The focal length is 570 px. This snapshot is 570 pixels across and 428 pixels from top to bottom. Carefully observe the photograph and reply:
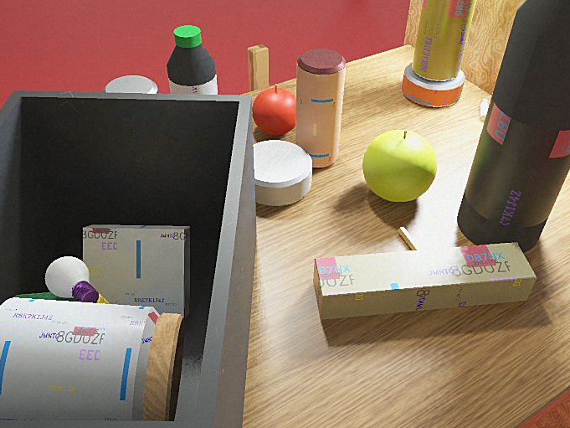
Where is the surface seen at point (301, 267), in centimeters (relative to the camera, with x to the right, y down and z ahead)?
(1.7, 5.4, 56.6)

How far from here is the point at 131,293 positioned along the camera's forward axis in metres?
0.494

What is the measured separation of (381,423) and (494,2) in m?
0.578

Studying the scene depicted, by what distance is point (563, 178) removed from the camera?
525 millimetres

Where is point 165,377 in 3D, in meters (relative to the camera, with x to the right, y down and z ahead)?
(-0.069, 0.094, 0.329)

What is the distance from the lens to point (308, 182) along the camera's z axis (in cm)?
63.3

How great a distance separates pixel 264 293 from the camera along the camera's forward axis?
1.778 feet

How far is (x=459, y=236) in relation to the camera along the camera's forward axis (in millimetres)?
599

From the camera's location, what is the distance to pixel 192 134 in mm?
499

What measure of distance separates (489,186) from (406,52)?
43.1cm

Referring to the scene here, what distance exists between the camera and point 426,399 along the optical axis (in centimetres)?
46.2

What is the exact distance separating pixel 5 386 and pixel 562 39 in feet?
1.457

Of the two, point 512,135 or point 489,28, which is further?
point 489,28

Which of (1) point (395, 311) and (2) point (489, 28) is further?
(2) point (489, 28)

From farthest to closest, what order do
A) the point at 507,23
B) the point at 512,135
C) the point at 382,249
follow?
the point at 507,23
the point at 382,249
the point at 512,135

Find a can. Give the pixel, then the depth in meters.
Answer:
(443, 33), 0.716 meters

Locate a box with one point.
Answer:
(421, 280)

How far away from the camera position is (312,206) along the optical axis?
0.632 metres

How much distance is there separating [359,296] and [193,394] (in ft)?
0.533
